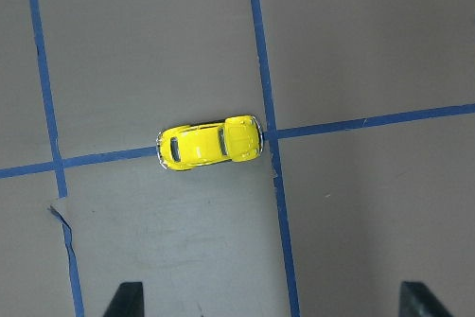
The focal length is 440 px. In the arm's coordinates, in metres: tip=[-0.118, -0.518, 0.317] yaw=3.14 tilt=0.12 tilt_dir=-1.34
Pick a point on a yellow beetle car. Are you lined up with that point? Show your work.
Yellow beetle car: pixel (235, 139)
Going straight down, the gripper lands at: (257, 190)
Error right in the picture ≈ -0.021 m
Error up in the picture ≈ 0.057 m
Picture right, in the arm's axes = (cos(yaw), sin(yaw)) = (cos(3.14), sin(3.14)) = (-1.000, 0.002)
Picture up, in the arm's axes = (-sin(yaw), cos(yaw)) = (-0.002, -1.000)
Move = error right × picture right + error up × picture up = -0.021 × (-1.000, 0.002) + 0.057 × (-0.002, -1.000) = (0.021, -0.057) m
New position = tip + move = (-0.118, -0.518) + (0.021, -0.057) = (-0.097, -0.575) m
Distance to move = √(0.021² + (-0.057)²) = 0.061 m
Lined up (within 0.02 m)? 0.061 ≥ 0.02, so no
